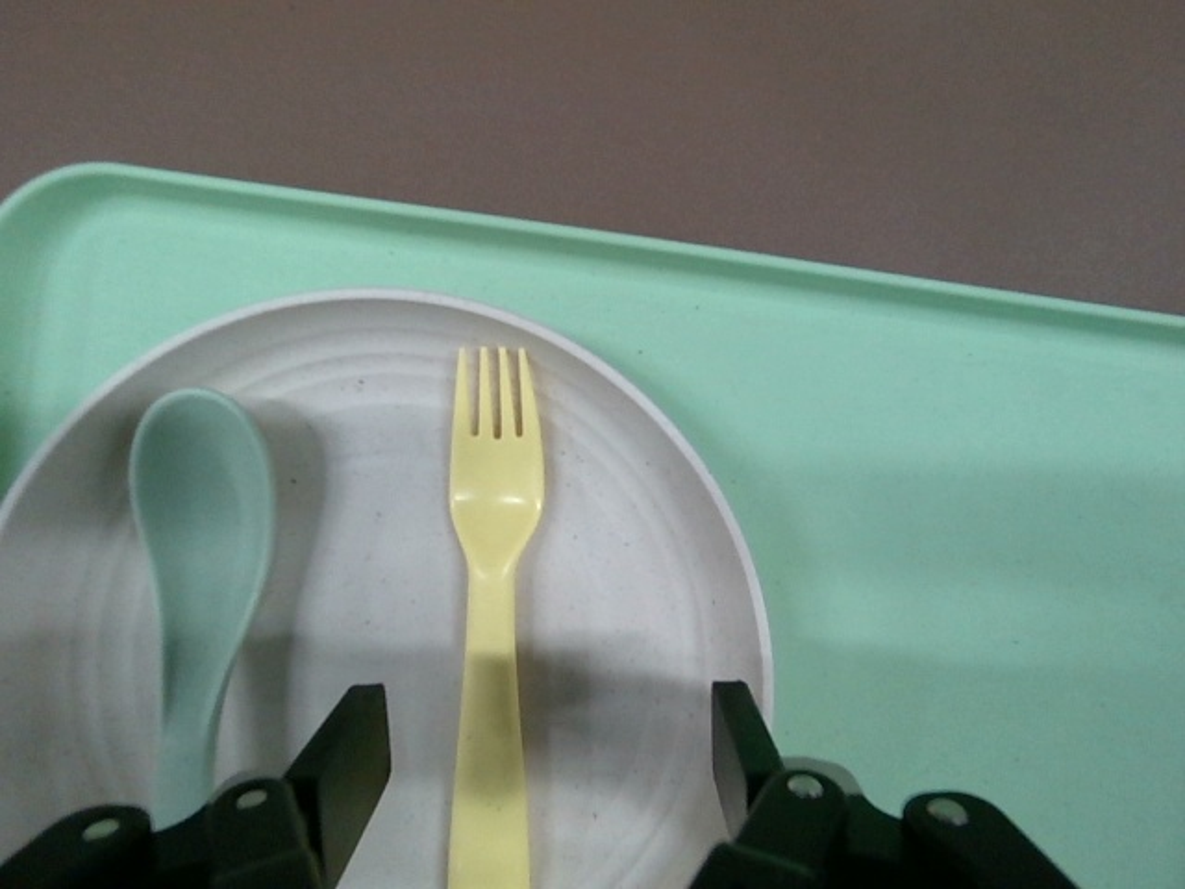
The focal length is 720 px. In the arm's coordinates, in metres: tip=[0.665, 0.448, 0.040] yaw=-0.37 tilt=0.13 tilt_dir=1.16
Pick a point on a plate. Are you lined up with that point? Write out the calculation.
Plate: pixel (630, 556)
Going straight down, the gripper lands at: (556, 665)
Error right in the picture ≈ 0.020 m
Error up in the picture ≈ 0.030 m
Picture right, in the arm's axes = (cos(yaw), sin(yaw)) = (cos(-0.37), sin(-0.37)) = (0.932, -0.362)
Picture up, in the arm's axes = (-sin(yaw), cos(yaw)) = (0.362, 0.932)
Move = error right · picture right + error up · picture up = 0.020 · (0.932, -0.362) + 0.030 · (0.362, 0.932) = (0.029, 0.021) m
Goal = tip + move = (0.665, 0.448) + (0.029, 0.021) = (0.694, 0.469) m
Distance to move = √(0.029² + 0.021²) = 0.036 m
Lined up (within 0.02 m)? 0.036 ≥ 0.02, so no
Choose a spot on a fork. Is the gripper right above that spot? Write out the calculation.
Fork: pixel (491, 612)
Going straight down, the gripper lands at: (556, 665)
Error right in the picture ≈ -0.016 m
Error up in the picture ≈ 0.017 m
Picture right, in the arm's axes = (cos(yaw), sin(yaw)) = (cos(-0.37), sin(-0.37)) = (0.932, -0.362)
Picture up, in the arm's axes = (-sin(yaw), cos(yaw)) = (0.362, 0.932)
Move = error right · picture right + error up · picture up = -0.016 · (0.932, -0.362) + 0.017 · (0.362, 0.932) = (-0.009, 0.022) m
Goal = tip + move = (0.665, 0.448) + (-0.009, 0.022) = (0.656, 0.470) m
Distance to move = √((-0.009)² + 0.022²) = 0.024 m
Lined up (within 0.02 m)? 0.024 ≥ 0.02, so no
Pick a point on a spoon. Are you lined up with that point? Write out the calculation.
Spoon: pixel (195, 538)
Going straight down, the gripper lands at: (556, 665)
Error right in the picture ≈ -0.090 m
Error up in the picture ≈ 0.039 m
Picture right, in the arm's axes = (cos(yaw), sin(yaw)) = (cos(-0.37), sin(-0.37)) = (0.932, -0.362)
Picture up, in the arm's axes = (-sin(yaw), cos(yaw)) = (0.362, 0.932)
Move = error right · picture right + error up · picture up = -0.090 · (0.932, -0.362) + 0.039 · (0.362, 0.932) = (-0.070, 0.069) m
Goal = tip + move = (0.665, 0.448) + (-0.070, 0.069) = (0.595, 0.517) m
Distance to move = √((-0.070)² + 0.069²) = 0.098 m
Lined up (within 0.02 m)? 0.098 ≥ 0.02, so no
